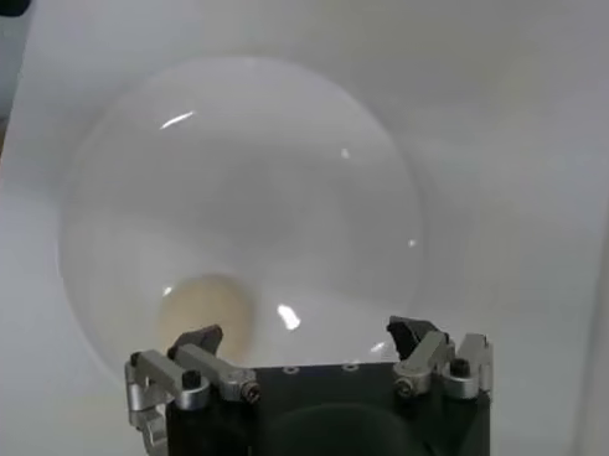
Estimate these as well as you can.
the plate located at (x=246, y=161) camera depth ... 0.374 m
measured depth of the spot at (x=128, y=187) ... 0.350 m
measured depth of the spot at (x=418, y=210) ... 0.396 m
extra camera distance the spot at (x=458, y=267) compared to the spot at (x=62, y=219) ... 0.083 m
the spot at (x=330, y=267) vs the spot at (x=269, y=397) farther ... the spot at (x=330, y=267)
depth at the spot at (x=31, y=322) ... 0.338 m
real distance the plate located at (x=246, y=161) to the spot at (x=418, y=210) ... 0.168 m
